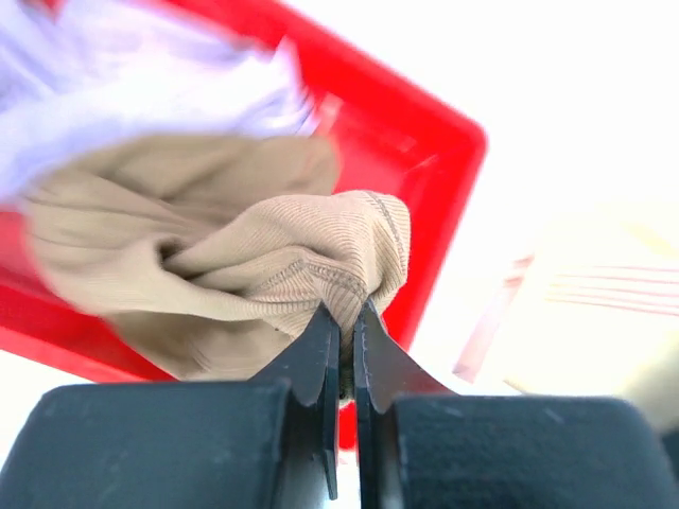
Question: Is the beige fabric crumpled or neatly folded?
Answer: Crumpled

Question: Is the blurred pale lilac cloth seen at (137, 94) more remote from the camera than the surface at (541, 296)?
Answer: nope

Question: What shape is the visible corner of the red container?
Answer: The visible corner of the red container is rounded.

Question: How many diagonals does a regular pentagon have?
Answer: A regular pentagon has five diagonals.

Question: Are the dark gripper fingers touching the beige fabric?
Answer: Yes, the dark gripper fingers are touching the beige fabric.

